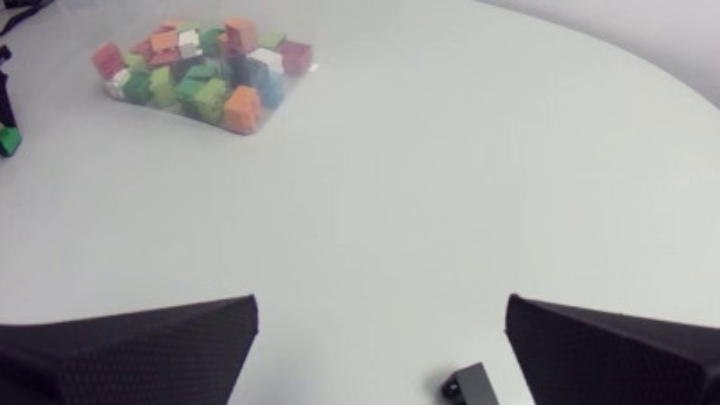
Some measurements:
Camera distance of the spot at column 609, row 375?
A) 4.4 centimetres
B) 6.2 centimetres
B

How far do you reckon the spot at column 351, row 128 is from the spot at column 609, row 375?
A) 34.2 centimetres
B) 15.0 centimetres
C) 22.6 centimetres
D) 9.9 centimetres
A

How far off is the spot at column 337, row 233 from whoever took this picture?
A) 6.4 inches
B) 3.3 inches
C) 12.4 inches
C

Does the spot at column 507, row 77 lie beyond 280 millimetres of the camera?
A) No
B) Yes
B

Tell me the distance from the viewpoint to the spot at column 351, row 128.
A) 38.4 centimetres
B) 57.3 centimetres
A

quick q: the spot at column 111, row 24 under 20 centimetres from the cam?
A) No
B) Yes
A

